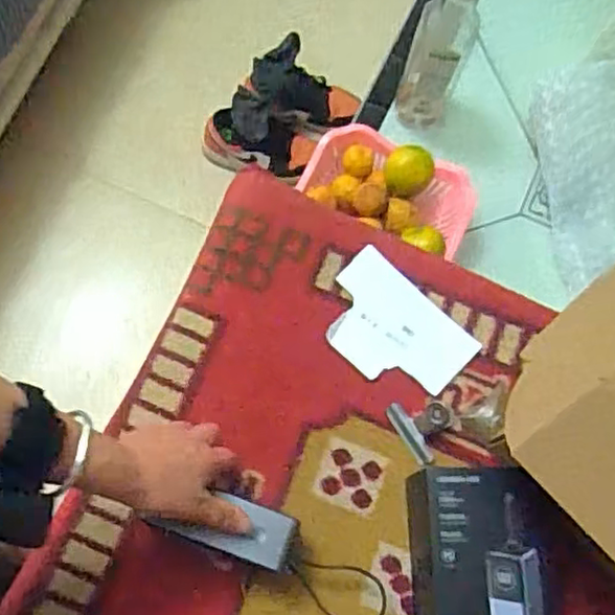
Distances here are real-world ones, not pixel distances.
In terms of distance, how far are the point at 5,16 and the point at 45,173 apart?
0.299 m

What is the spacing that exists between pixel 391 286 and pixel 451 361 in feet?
0.316

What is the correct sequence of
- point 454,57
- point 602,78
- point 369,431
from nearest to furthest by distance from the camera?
point 369,431 → point 454,57 → point 602,78

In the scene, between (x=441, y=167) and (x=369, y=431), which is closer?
(x=369, y=431)

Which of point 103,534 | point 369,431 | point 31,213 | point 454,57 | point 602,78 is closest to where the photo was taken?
point 103,534

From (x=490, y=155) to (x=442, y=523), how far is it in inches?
26.63

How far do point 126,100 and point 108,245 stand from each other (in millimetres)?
334

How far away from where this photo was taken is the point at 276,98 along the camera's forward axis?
1566mm

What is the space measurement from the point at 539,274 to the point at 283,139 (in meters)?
0.703

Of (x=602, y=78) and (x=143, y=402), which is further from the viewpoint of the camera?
(x=602, y=78)

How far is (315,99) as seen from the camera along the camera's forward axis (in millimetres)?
1591

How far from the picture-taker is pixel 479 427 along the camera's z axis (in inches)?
26.54

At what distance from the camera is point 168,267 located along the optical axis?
5.133 ft

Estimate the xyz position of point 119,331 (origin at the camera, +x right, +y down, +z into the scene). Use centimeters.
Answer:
(-42.6, 5.5, 156.8)

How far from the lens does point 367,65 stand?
63.78 inches

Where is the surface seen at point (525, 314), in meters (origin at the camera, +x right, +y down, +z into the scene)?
(0.216, 0.009, 0.724)

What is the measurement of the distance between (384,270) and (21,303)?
3.507 feet

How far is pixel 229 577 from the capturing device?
1.981 ft

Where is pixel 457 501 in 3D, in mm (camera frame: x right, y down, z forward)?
(123, 161, 575)

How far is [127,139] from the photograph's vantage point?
5.178 ft

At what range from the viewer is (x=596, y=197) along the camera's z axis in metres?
1.059

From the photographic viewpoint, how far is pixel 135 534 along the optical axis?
60.8cm

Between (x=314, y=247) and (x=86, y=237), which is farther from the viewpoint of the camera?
(x=86, y=237)
